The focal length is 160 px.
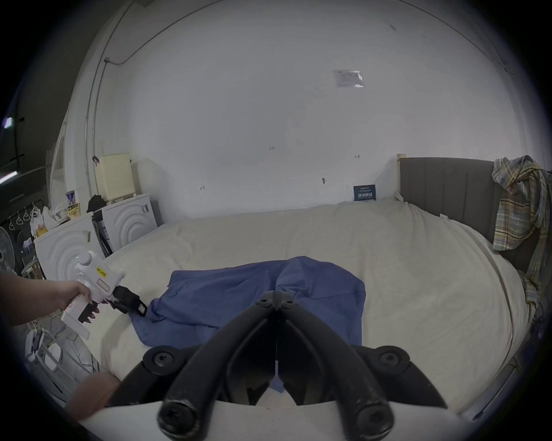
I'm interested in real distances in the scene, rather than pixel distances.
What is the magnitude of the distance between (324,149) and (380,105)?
60.7 cm

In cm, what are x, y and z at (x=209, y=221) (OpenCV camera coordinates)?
(-48.5, 0.5, 113.8)

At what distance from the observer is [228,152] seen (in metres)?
1.171

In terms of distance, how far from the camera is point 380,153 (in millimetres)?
985

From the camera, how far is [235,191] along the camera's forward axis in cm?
126.0

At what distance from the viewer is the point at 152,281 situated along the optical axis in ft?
1.493

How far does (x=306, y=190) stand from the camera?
1.169 m

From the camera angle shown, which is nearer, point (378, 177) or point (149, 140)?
point (378, 177)

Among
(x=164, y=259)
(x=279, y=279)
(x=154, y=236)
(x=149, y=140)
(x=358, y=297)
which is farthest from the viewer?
(x=149, y=140)

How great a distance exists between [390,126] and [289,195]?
3.209 ft

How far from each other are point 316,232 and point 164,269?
0.650m

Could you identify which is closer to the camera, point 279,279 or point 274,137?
point 279,279

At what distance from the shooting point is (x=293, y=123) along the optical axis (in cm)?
103.1

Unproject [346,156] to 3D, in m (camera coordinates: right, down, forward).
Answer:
(0.502, -0.459, 1.046)

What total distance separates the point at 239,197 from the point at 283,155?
1.546 feet

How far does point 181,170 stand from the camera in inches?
50.47

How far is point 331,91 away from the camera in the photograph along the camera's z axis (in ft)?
2.951

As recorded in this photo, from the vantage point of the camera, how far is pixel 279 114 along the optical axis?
1026mm

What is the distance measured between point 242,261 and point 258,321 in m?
0.488

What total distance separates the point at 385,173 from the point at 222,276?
1251 millimetres

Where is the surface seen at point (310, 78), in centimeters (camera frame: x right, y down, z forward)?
(25.7, -105.6, 88.8)

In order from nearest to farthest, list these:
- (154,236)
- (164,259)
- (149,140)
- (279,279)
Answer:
(279,279) → (164,259) → (154,236) → (149,140)

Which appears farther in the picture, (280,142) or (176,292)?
(280,142)
